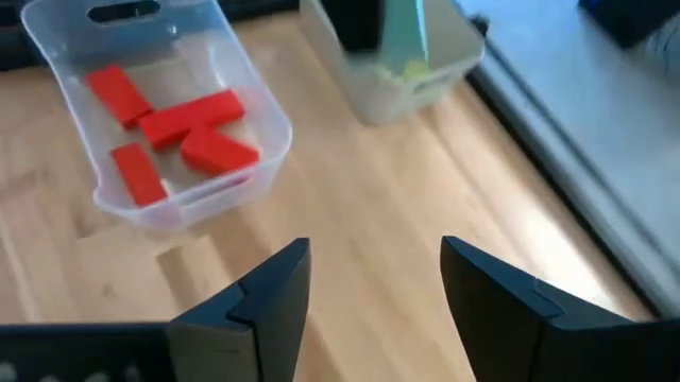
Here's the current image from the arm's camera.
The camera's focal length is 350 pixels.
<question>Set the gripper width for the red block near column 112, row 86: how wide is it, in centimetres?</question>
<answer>3.1</answer>
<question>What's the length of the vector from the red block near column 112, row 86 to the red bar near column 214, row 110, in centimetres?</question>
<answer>9.2</answer>
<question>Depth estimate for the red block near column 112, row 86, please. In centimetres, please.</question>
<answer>31.3</answer>
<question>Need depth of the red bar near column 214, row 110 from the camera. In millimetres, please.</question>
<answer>328</answer>
